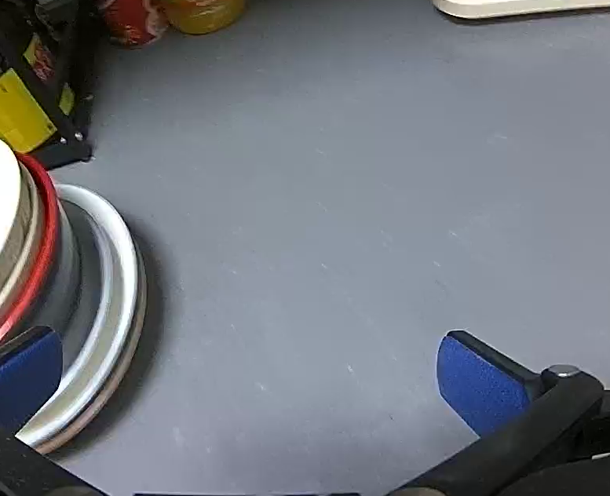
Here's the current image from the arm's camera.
Given the spot at (422, 102) and the spot at (454, 261), the farther one from the lens is the spot at (422, 102).
Given the spot at (338, 55) and the spot at (284, 289), the farther one from the lens is the spot at (338, 55).
Given the spot at (277, 52) and the spot at (516, 134), the farther one from the lens is the spot at (277, 52).
From the lens, the spot at (416, 173) is about 37.9 cm away.
Straight-line distance, the spot at (516, 134) to the spot at (284, 289): 19.0 cm.
Straight-line distance, the spot at (338, 55) to the spot at (454, 261): 21.1 cm.
